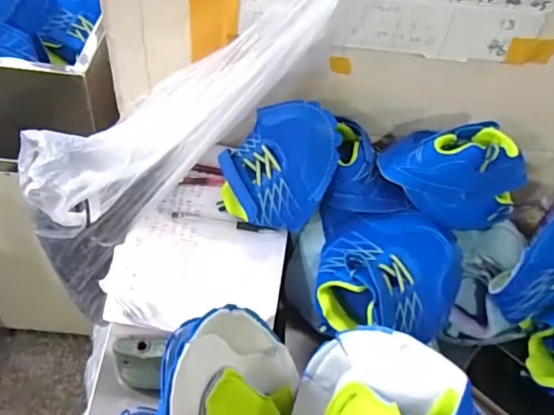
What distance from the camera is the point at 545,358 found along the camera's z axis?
0.649 m

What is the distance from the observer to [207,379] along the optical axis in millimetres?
462

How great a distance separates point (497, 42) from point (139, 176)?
44.9cm

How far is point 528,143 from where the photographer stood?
71.3 centimetres

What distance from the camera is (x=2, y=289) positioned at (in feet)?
3.983

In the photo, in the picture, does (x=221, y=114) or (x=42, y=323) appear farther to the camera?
(x=42, y=323)

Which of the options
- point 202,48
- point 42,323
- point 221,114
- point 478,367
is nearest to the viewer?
point 221,114

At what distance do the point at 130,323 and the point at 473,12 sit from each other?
1.710 feet

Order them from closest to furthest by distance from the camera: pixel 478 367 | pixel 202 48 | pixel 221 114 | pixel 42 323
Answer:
pixel 221 114 < pixel 202 48 < pixel 478 367 < pixel 42 323

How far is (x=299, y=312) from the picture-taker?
2.221 ft

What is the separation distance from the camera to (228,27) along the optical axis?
0.593m

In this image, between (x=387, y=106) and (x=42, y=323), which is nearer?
(x=387, y=106)

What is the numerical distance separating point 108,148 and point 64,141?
0.044 m

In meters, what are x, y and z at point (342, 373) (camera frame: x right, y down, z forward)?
(0.067, 0.169, 0.529)

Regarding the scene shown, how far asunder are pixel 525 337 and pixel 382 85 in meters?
0.379

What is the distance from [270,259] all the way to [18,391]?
41.81 inches

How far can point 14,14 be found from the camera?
87.7 cm

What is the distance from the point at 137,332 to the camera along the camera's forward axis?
570mm

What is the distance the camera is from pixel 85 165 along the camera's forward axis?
1.792 ft

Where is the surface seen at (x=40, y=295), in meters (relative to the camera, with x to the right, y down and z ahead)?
(-0.580, 0.216, 1.242)

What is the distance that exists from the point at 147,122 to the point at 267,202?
172mm

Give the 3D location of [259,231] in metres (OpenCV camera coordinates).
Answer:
(-0.022, 0.030, 0.658)
